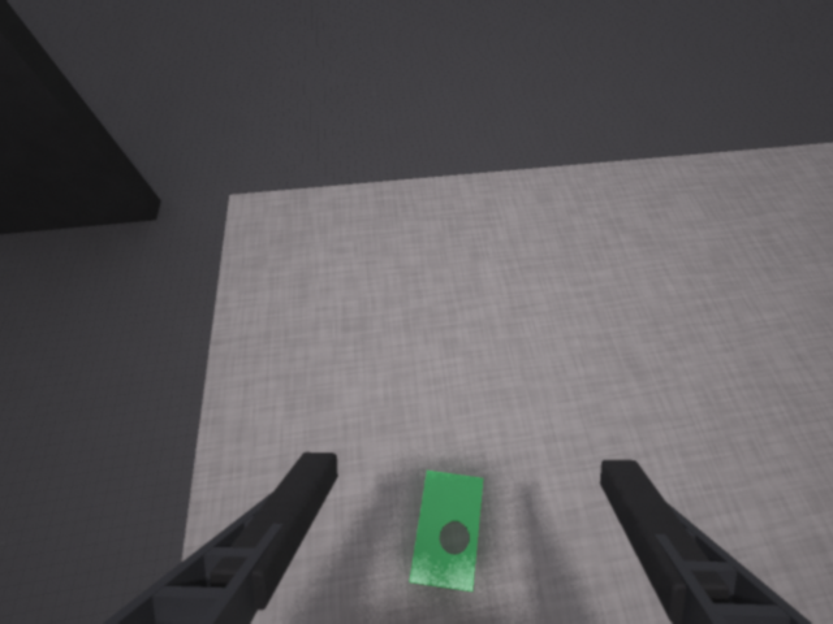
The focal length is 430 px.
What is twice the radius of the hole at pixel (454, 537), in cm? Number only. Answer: 2.3
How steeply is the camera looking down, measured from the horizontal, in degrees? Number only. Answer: 60
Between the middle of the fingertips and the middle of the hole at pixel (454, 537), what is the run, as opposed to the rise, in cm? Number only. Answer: 0.7
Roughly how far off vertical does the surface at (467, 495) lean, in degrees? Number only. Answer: 90
